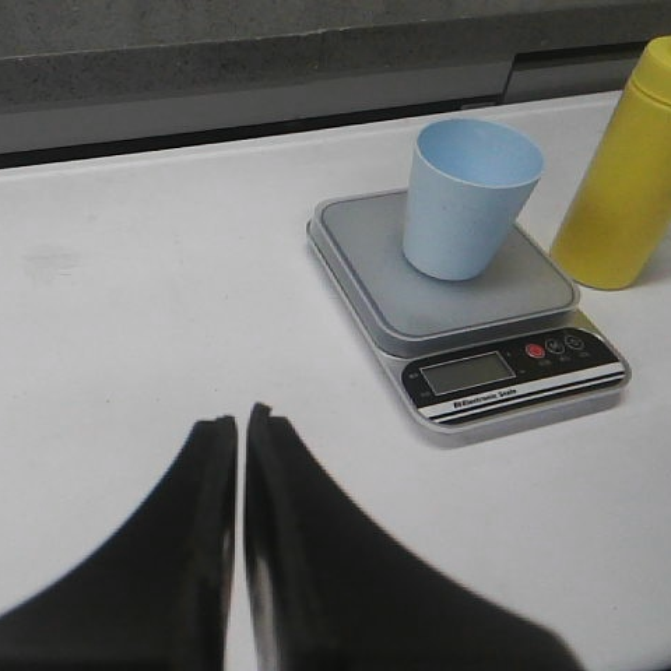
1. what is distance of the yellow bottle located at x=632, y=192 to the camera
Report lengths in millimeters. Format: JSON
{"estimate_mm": 470}
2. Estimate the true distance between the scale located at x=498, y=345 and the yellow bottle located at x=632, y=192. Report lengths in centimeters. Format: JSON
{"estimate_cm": 15.2}
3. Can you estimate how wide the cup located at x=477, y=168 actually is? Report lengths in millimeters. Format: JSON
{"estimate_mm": 64}
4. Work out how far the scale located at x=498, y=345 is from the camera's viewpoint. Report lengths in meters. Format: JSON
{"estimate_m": 0.431}
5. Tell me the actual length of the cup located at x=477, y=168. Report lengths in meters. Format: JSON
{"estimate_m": 0.101}
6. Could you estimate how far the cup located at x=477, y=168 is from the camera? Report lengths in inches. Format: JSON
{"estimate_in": 17.4}
